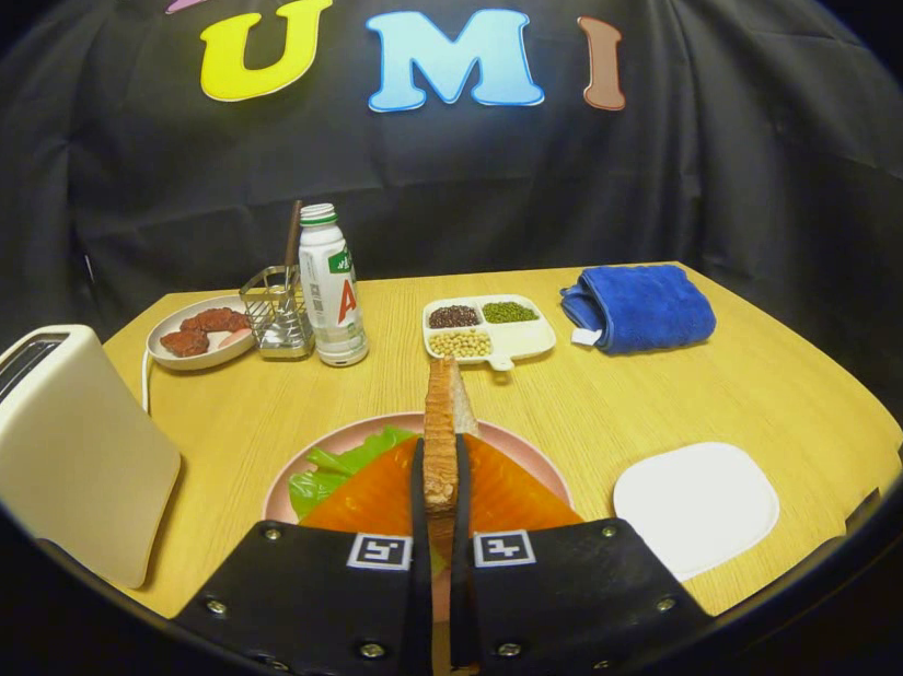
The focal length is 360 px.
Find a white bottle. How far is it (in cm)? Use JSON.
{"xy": [332, 290], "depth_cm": 36.8}
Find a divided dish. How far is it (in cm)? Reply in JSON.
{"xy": [490, 330], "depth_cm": 44.8}
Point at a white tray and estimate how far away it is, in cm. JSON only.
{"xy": [696, 505], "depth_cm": 17.8}
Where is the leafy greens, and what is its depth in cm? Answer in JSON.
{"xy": [340, 470], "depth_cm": 22.3}
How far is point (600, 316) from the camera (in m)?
0.455
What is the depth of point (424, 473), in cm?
10.8
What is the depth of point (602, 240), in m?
0.799
